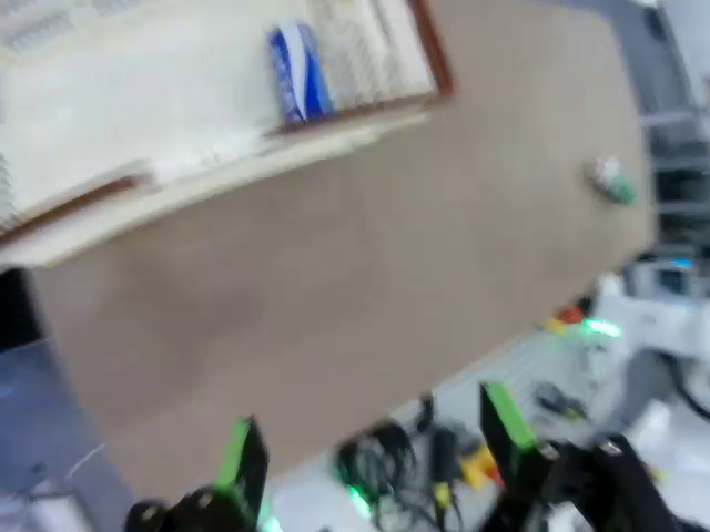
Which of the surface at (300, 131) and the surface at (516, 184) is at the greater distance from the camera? the surface at (516, 184)
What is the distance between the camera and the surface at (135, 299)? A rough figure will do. 37 cm
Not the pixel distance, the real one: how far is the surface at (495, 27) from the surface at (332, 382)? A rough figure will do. 63 cm
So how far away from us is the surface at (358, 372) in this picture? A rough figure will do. 50 cm
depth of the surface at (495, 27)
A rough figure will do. 58 cm
